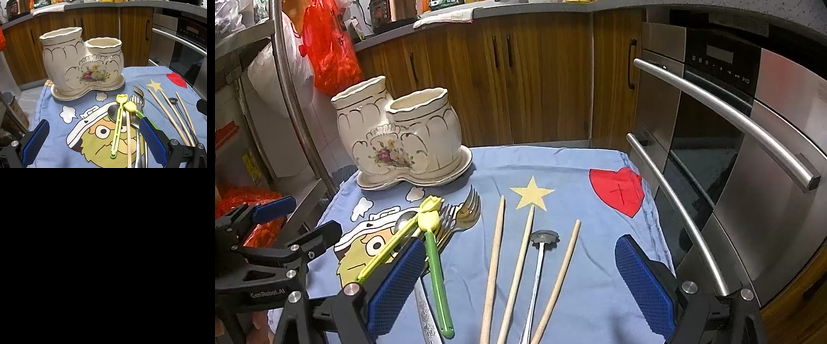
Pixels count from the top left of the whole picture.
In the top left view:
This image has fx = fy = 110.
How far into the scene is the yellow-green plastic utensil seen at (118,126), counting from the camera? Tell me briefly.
I'd estimate 18.7 centimeters.
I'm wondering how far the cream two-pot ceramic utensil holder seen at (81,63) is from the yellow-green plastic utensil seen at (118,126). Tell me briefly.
About 13.3 centimeters apart.
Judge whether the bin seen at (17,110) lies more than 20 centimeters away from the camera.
Yes
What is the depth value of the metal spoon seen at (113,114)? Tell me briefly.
21.5 centimeters from the camera.
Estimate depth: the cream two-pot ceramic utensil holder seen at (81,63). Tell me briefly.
Looks like 20.0 centimeters.
